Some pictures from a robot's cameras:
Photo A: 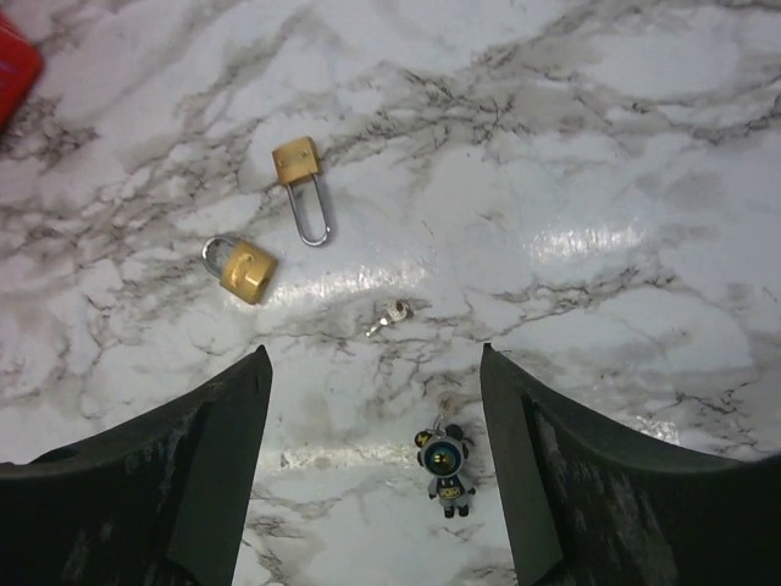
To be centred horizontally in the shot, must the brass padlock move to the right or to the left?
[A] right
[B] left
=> [A] right
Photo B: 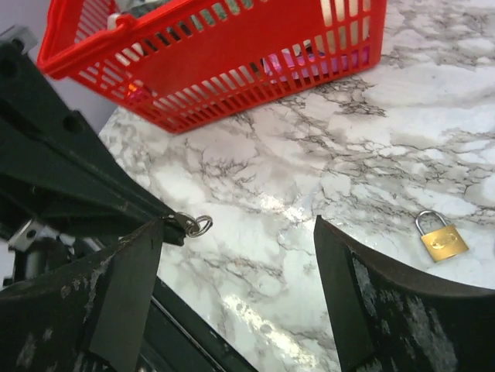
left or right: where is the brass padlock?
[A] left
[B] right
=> [B] right
